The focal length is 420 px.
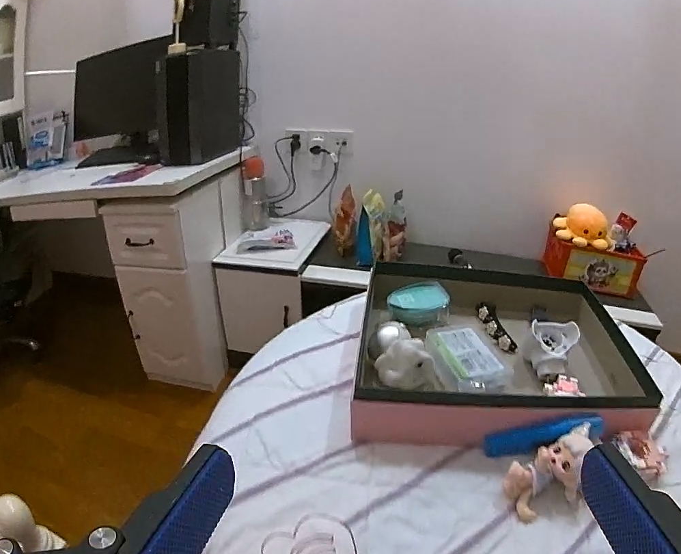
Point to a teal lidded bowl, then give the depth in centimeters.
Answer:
(416, 301), 46.9 centimeters

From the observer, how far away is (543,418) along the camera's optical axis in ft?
0.98

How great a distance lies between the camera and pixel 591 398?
11.33 inches

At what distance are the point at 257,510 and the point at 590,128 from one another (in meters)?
1.47

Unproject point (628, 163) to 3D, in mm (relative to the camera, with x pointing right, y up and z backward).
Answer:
(994, 437, -1202)

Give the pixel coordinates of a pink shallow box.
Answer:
(483,420)

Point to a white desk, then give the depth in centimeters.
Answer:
[155,204], 108.6 centimeters

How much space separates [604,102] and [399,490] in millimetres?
1425

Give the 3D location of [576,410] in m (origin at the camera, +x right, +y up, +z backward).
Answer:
(0.191, -0.106, -0.290)

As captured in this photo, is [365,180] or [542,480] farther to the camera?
[365,180]

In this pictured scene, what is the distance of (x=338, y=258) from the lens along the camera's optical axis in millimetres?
1378

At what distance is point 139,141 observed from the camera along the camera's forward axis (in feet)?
4.86

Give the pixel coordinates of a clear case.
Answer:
[469, 358]

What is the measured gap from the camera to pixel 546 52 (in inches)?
44.60

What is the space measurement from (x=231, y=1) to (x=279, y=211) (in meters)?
0.82

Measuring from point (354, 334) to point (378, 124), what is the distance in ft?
3.60

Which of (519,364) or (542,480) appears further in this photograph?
(519,364)

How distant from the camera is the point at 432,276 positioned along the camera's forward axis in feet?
1.67

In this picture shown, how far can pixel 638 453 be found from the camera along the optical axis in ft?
0.89

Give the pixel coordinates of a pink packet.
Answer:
(640, 454)

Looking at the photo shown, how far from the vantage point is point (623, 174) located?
1223 mm

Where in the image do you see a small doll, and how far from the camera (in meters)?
[541,478], 0.259 meters

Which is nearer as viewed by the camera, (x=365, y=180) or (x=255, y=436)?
(x=255, y=436)
